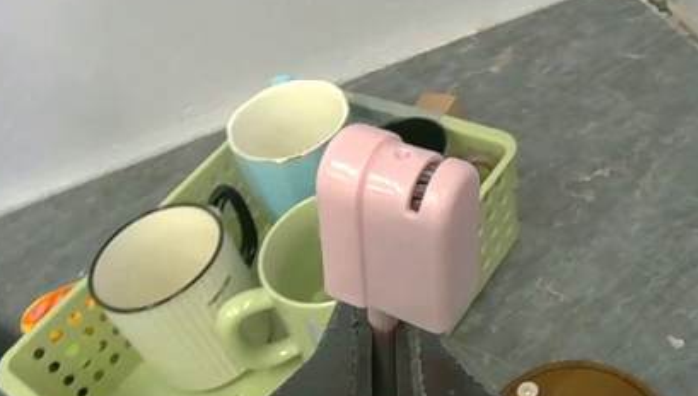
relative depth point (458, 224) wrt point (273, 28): -0.590 m.
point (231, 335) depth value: 0.442 m.
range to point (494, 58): 0.657 m.
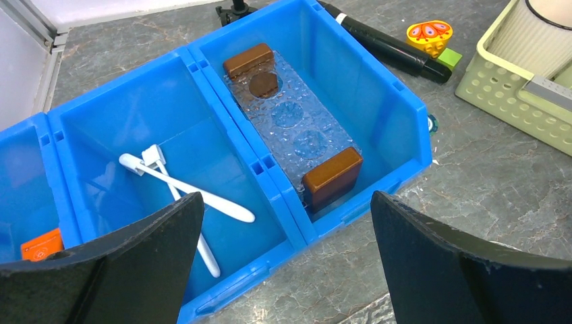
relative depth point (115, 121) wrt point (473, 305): 0.254 m.
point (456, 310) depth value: 0.074 m.
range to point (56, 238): 0.326 m.
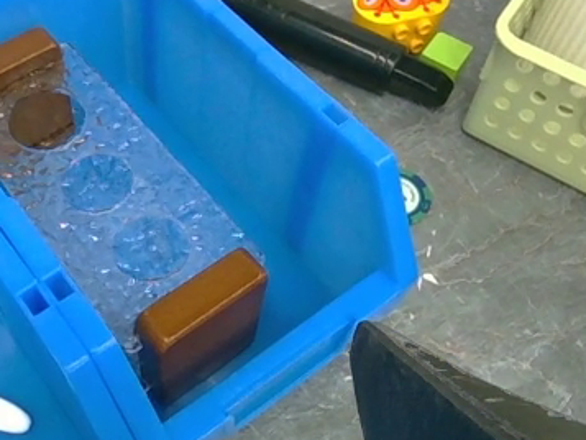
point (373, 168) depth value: 0.306 m.
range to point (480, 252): 0.423 m.
